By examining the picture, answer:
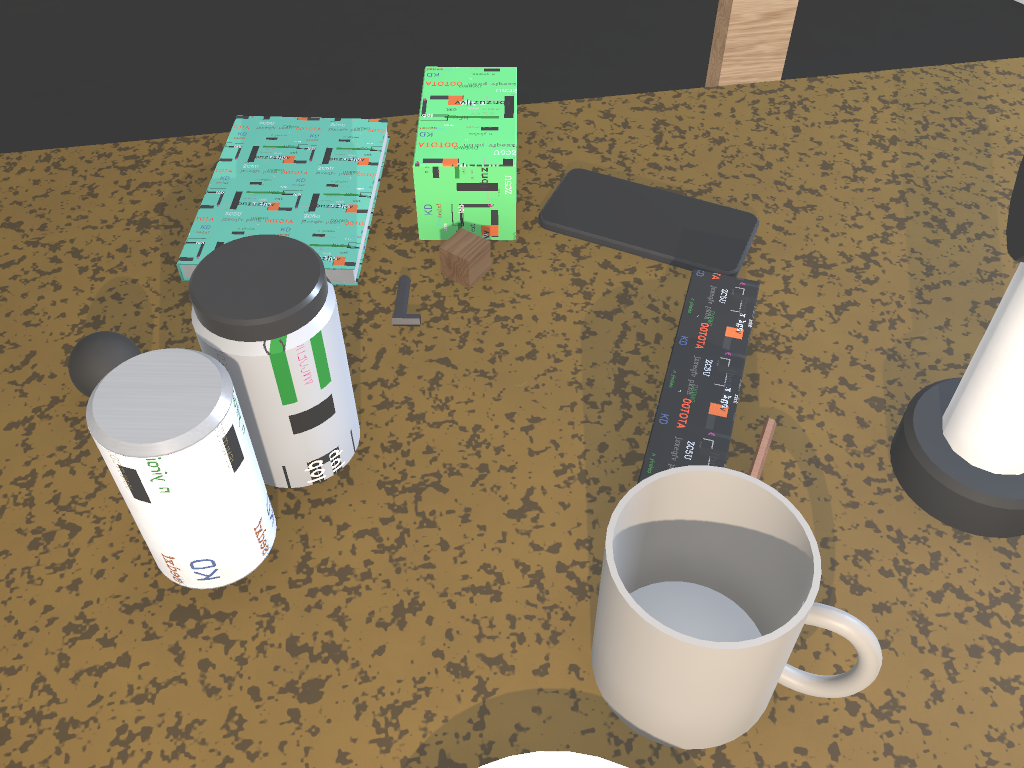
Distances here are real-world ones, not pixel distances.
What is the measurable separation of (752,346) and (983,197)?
25.2cm

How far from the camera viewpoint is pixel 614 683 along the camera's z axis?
462 millimetres

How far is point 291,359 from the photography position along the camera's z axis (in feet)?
1.605

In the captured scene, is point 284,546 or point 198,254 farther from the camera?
point 198,254

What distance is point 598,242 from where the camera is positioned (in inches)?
27.86

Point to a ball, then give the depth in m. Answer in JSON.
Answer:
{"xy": [98, 358], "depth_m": 0.583}

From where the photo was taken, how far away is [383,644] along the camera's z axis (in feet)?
1.655

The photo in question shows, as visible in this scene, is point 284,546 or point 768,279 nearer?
point 284,546

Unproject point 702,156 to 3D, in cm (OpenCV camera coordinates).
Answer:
(15.0, -17.9, 78.2)

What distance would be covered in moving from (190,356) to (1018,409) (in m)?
0.408

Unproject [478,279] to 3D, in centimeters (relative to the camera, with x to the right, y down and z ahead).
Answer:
(-2.3, -7.2, 68.6)

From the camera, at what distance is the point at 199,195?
750mm

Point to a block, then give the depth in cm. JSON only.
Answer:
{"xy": [465, 257], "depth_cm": 66.5}

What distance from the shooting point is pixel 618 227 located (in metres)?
0.711

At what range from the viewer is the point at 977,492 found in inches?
20.66

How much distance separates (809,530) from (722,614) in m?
0.100

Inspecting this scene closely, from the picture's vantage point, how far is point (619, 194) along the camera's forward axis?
2.417ft

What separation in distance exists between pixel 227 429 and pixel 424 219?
11.31 inches

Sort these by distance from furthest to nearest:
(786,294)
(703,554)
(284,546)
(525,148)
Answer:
(525,148)
(786,294)
(284,546)
(703,554)
